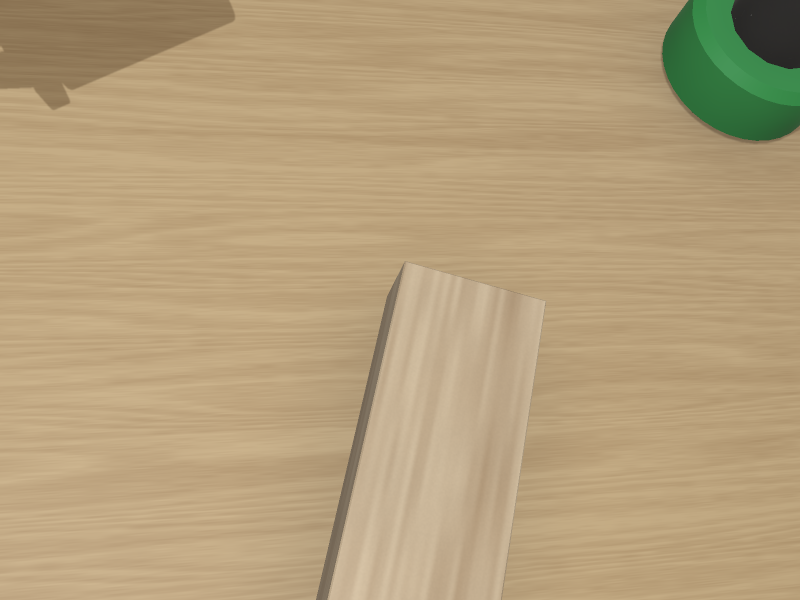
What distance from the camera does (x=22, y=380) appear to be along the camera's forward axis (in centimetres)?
28.5

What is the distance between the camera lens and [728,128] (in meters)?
0.38

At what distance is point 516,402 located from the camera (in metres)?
0.28

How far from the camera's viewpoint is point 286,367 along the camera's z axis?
305mm

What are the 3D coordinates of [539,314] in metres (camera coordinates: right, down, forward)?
(0.048, 0.005, 0.295)

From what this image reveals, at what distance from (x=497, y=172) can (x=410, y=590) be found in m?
0.17

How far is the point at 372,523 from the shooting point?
10.14 inches

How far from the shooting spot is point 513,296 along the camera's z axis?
29.6 cm

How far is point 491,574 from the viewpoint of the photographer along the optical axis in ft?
0.85

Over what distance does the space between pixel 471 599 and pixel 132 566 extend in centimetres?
10.7

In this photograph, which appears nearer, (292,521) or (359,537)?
(359,537)

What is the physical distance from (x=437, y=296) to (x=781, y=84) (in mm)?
183

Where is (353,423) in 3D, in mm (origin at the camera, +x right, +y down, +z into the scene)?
(-16, 43, 302)

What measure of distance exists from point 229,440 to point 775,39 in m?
0.27

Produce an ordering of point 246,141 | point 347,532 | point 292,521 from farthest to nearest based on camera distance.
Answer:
point 246,141 > point 292,521 > point 347,532

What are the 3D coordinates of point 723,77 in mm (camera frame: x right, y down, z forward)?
(135, -93, 359)

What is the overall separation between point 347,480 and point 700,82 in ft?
0.75

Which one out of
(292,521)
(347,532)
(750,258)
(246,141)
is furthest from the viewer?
(750,258)

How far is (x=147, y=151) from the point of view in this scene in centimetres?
32.5

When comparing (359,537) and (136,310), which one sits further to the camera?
(136,310)

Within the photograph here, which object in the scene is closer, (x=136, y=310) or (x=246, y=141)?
(x=136, y=310)

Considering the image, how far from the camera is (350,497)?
26.0 cm

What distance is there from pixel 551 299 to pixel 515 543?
9.5 cm
